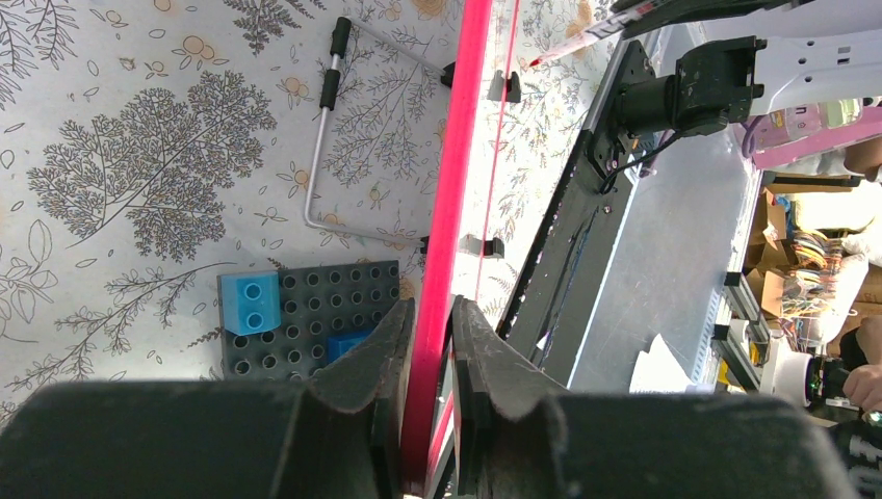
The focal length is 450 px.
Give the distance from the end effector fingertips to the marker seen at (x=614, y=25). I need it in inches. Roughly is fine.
Approx. 9 in

